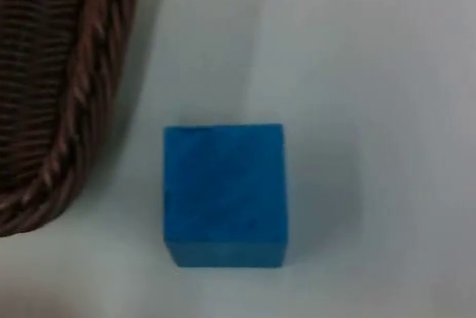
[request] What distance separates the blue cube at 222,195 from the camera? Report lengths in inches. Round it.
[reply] Looks like 10 inches.
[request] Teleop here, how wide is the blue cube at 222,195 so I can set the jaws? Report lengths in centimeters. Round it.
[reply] Probably around 5 centimeters.
